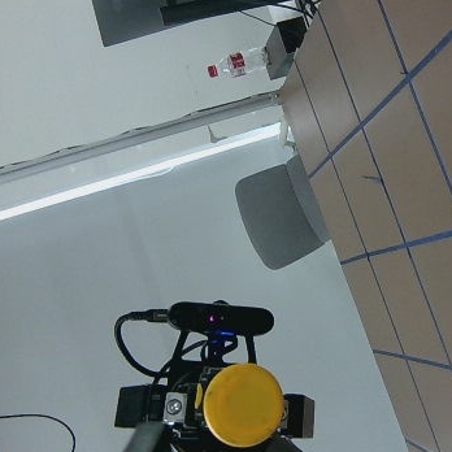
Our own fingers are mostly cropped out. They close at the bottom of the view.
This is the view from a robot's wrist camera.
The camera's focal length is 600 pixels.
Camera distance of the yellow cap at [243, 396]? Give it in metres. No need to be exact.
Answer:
Depth: 0.30 m.
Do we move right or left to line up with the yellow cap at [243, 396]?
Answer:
Left.
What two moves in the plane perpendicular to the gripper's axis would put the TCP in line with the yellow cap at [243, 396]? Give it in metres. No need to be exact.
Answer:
The gripper should go 0.04 m to the left and 0.05 m down.
